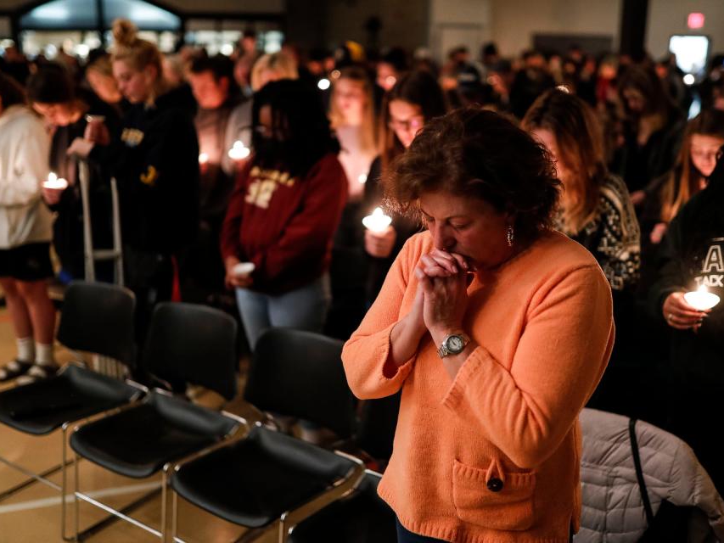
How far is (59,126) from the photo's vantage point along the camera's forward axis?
14.6 ft

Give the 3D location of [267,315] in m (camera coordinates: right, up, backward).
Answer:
(-0.42, -0.19, -3.35)

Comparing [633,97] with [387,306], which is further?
[633,97]

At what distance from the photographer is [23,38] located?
16.2 m

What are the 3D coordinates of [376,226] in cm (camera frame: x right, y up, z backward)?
(5, 15, -252)

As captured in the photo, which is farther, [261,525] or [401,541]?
[261,525]

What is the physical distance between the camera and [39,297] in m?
4.31

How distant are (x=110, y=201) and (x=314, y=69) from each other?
6.38 m

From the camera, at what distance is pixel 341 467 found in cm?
269

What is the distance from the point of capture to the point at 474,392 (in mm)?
1285

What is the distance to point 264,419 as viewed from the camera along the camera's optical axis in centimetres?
326

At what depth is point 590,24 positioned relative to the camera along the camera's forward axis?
57.9ft

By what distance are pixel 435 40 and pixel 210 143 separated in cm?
1219

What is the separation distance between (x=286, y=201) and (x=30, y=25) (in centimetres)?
1552

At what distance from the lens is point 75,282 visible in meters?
3.71

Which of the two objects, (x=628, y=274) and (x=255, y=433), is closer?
(x=628, y=274)

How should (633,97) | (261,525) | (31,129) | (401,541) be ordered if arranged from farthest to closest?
(633,97) > (31,129) > (261,525) > (401,541)

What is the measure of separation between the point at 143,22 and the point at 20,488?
15.9 metres

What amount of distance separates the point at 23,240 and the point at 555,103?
300cm

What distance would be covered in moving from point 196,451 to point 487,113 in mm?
2011

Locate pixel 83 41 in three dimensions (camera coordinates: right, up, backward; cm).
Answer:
(-624, 517, -1708)

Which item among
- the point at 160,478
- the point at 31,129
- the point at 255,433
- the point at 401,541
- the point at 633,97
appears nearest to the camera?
the point at 401,541

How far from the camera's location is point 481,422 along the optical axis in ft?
4.25
